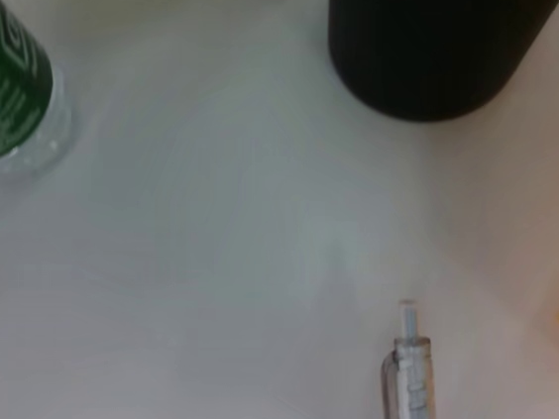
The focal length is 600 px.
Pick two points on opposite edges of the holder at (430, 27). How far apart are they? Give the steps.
Actual span ≈ 7.4 cm
Opposite edges: (328, 34), (537, 34)
Span in the image = 537 − 328 = 209 px
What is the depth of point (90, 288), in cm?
23.8
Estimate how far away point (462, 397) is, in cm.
21.5
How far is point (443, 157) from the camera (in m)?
0.239
